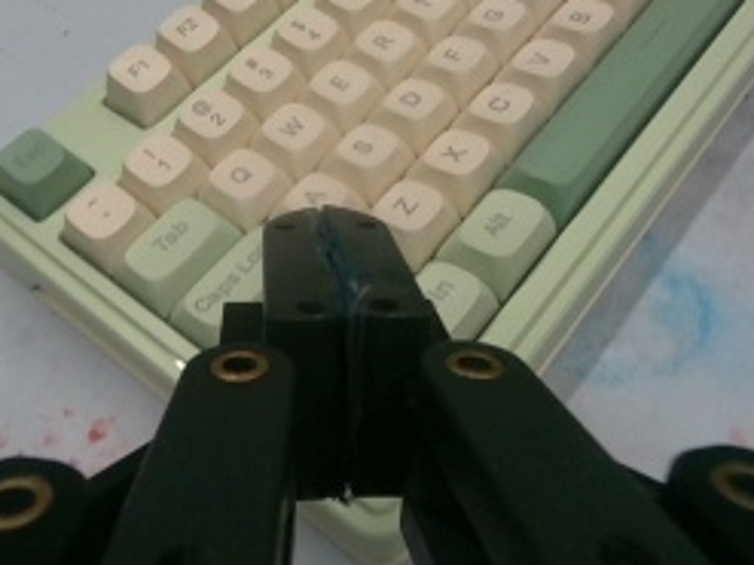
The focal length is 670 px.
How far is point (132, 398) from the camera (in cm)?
16.8
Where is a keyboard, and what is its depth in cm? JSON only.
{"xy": [480, 90], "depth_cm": 16.9}
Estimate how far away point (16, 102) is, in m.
0.243
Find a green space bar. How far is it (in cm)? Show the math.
Location: (566, 163)
Edges: (618, 44), (671, 90)
Apparent span = sqrt((671 - 618)^2 + (90 - 44)^2) = 70 px
True span: about 1.7 cm
Depth = focal length * true span / apparent span = 670 * 1.7 / 70 = 16.3 cm
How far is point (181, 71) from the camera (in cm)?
18.2
